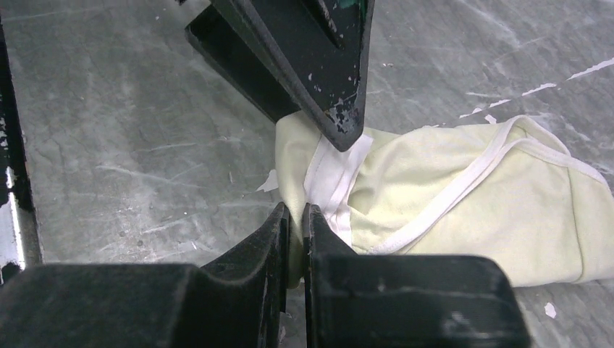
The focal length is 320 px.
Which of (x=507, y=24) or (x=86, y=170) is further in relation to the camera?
(x=507, y=24)

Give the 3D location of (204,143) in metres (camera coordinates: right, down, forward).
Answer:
(-0.059, -0.016, 0.170)

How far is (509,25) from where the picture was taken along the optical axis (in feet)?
0.749

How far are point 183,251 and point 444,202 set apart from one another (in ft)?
0.440

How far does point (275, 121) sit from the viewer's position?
170mm

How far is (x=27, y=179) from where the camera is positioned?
153mm

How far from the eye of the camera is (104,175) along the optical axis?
15.8cm

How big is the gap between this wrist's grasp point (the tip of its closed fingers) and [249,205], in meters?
0.030

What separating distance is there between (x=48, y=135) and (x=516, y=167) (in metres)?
0.254

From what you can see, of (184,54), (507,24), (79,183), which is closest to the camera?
(79,183)

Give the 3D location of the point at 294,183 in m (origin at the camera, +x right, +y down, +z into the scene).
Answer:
(-0.008, 0.005, 0.141)

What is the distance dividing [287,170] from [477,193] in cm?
10.5

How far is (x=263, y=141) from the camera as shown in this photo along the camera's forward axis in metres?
0.175

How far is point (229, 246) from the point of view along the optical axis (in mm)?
155

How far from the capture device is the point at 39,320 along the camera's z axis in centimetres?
3.0

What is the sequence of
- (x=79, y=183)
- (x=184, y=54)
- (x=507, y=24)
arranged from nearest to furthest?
(x=79, y=183) → (x=184, y=54) → (x=507, y=24)

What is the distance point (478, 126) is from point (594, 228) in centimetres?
8.2

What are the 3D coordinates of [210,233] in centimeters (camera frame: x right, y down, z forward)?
(-5.1, 3.0, 15.6)

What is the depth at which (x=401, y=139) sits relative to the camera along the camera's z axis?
0.172 meters

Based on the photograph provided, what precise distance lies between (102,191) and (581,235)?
25.0 cm

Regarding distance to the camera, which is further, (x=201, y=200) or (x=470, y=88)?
(x=470, y=88)

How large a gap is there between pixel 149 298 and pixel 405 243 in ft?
0.462

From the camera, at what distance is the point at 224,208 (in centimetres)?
16.1

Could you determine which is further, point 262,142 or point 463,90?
point 463,90

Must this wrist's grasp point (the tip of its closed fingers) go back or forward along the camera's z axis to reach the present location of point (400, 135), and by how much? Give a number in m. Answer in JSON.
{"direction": "forward", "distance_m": 0.038}

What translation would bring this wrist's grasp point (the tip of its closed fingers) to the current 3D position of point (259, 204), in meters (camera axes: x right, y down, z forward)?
(-0.022, -0.002, 0.014)

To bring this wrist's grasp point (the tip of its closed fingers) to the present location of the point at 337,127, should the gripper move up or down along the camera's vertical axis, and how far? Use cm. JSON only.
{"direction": "up", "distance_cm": 3.5}
